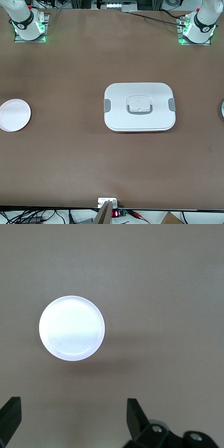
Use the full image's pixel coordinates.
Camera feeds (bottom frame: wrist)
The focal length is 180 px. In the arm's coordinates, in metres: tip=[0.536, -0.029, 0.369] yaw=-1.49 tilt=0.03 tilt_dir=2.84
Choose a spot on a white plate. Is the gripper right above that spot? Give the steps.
White plate: pixel (71, 328)
Where the gripper would land: (83, 339)
Error right in the picture ≈ -0.034 m
Error up in the picture ≈ 0.034 m
Picture right, in the arm's axes = (cos(yaw), sin(yaw)) = (cos(-1.49), sin(-1.49)) = (0.081, -0.997)
Picture up, in the arm's axes = (-sin(yaw), cos(yaw)) = (0.997, 0.081)
Move = error right · picture right + error up · picture up = -0.034 · (0.081, -0.997) + 0.034 · (0.997, 0.081) = (0.031, 0.037) m
Goal = tip + move = (0.536, -0.029) + (0.031, 0.037) = (0.567, 0.008) m
Length of the move = √(0.031² + 0.037²) = 0.048 m
Lined up (within 0.02 m)? 0.048 ≥ 0.02, so no
